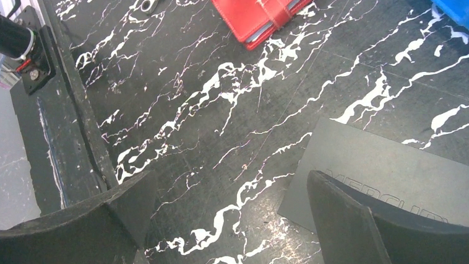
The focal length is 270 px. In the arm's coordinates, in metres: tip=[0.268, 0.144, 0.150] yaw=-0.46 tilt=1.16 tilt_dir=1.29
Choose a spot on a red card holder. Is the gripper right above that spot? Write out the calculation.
Red card holder: at (255, 11)
Spot straight below the gripper: (282, 190)
Offset right in the image ≈ -0.013 m
Offset up in the image ≈ 0.195 m
Image right, in the arm's axes = (cos(yaw), sin(yaw)) = (cos(-0.46), sin(-0.46)) = (0.896, -0.444)
Image up, in the arm's axes = (-sin(yaw), cos(yaw)) = (0.444, 0.896)
Move = offset right × image right + offset up × image up = -0.013 × (0.896, -0.444) + 0.195 × (0.444, 0.896) = (0.075, 0.180) m
Target = tip + move = (0.268, 0.144) + (0.075, 0.180) = (0.343, 0.324) m
Distance to move = √(0.075² + 0.180²) = 0.195 m
Lined up (within 0.02 m)? 0.195 ≥ 0.02, so no
